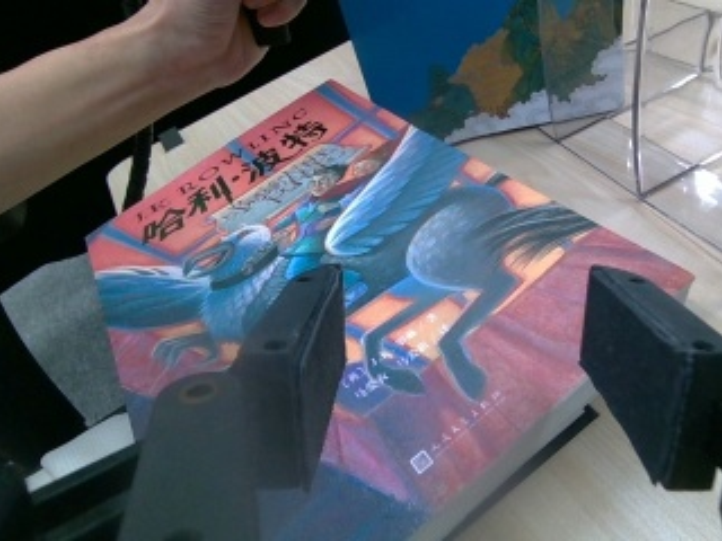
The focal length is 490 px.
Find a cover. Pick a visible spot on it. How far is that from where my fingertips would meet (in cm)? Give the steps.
Where the fingertips would meet: at (459, 307), depth ≈ 11.2 cm
Cover: at (459, 73), depth ≈ 32.6 cm
Ahead = object depth - fingertip depth = 32.6 - 11.2 = 21.4 cm
Right of the fingertips ≈ 1.7 cm
Down from the fingertips ≈ -14.1 cm
Straight-line distance = √(ahead² + right² + down²) = √(21.4² + 1.7² + (-14.1)²) = 25.7 cm
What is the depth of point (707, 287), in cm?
22.9
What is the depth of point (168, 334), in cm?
19.8
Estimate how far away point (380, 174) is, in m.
0.229
